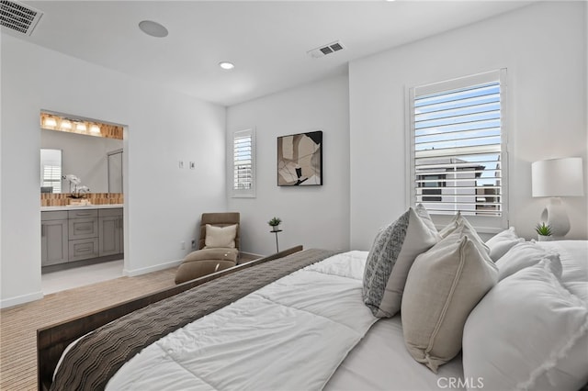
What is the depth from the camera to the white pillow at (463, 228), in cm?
123.3
